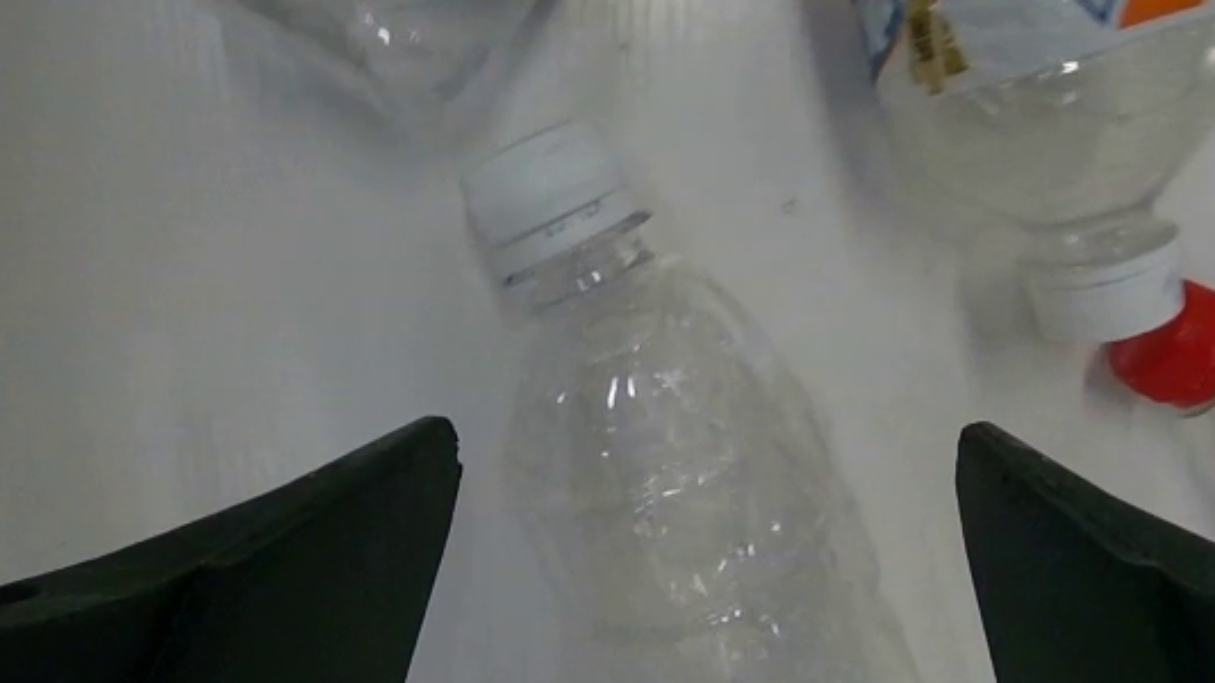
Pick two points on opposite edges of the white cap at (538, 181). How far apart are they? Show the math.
Real size ≈ 2.3 cm
Opposite edges: (519, 142), (571, 246)
Apparent size = √((571 - 519)² + (246 - 142)²) = 116 px
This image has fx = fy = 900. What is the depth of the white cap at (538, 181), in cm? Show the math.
Distance from the camera = focal length × real size / apparent size = 900 × 2.3 / 116 = 17.8 cm
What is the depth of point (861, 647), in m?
0.24
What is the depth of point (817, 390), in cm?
22.2
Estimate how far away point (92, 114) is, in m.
0.18
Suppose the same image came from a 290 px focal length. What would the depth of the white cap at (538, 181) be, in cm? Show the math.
Distance from the camera = focal length × real size / apparent size = 290 × 2.3 / 116 = 5.8 cm
